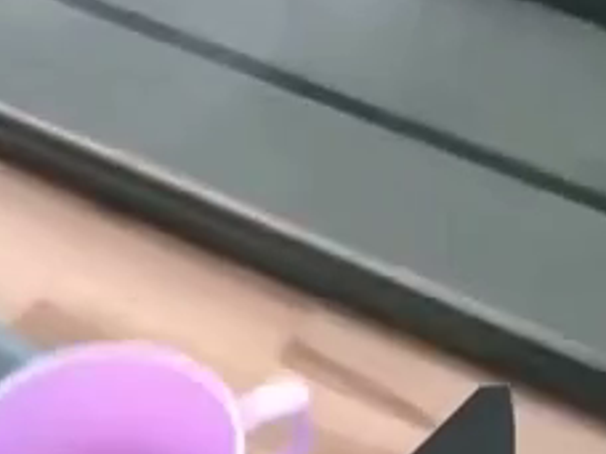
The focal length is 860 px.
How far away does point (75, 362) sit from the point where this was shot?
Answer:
about 1.0 ft
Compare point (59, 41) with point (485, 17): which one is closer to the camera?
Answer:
point (59, 41)
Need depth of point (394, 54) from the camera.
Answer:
about 8.1 ft
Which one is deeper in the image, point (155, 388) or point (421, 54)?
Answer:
point (421, 54)
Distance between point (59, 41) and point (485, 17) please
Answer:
about 4.0 ft
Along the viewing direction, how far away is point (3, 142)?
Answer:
about 1.8 ft
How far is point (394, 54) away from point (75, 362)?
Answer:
about 7.3 ft
